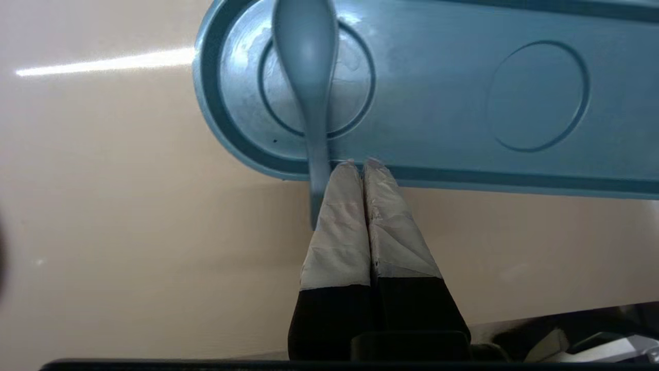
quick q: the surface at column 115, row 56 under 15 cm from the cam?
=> Nope
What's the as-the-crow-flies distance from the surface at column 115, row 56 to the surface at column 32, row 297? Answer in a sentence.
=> From the surface at column 115, row 56 to the surface at column 32, row 297 it is 21.4 cm.
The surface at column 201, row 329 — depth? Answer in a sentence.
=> The surface at column 201, row 329 sits 30.0 cm from the camera.
